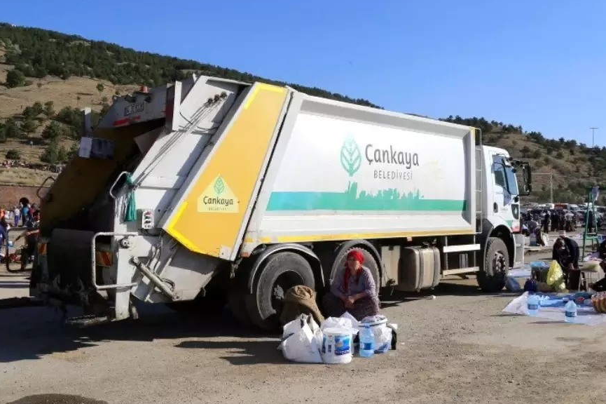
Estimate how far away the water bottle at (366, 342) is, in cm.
671.1
